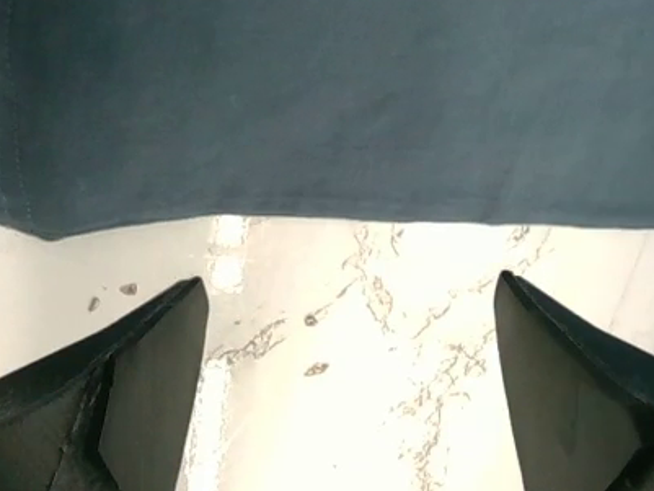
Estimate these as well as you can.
(1) the slate blue-grey cloth t-shirt near column 493, row 22 less than 20 centimetres from the end effector fingertips
Return JSON.
Solution: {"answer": true}
